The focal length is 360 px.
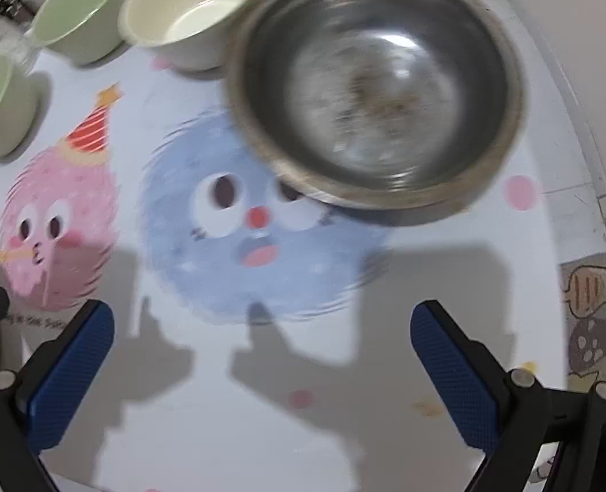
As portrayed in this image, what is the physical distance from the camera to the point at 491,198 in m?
0.209

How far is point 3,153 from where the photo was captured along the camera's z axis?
0.841 feet

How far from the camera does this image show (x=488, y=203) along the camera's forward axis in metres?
0.209

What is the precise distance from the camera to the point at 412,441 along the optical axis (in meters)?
0.195

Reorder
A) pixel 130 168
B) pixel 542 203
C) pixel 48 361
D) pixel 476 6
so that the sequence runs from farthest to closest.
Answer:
1. pixel 130 168
2. pixel 542 203
3. pixel 476 6
4. pixel 48 361

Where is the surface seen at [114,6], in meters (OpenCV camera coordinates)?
(-0.158, -0.203, 0.219)

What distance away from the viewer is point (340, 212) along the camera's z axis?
221 millimetres

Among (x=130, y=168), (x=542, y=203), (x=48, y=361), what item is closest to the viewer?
(x=48, y=361)

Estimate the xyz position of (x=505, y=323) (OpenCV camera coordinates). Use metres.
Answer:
(0.130, 0.052, 0.197)

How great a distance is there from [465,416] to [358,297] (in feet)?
0.450

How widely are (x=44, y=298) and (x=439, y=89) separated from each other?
0.356 meters

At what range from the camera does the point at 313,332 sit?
21.3cm

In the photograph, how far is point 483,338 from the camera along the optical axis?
0.651 feet

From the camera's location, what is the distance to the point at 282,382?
0.211 metres

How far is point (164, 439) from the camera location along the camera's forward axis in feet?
0.699

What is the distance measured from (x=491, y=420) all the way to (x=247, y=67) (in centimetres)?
20.6

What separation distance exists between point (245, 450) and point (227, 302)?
10.3 centimetres

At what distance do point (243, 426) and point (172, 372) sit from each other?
6.0 cm

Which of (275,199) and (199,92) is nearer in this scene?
(275,199)

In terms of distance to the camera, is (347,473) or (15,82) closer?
(347,473)

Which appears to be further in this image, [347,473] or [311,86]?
[311,86]

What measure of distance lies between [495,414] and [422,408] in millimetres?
152

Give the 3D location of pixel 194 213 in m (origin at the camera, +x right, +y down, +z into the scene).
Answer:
(-0.074, -0.021, 0.233)
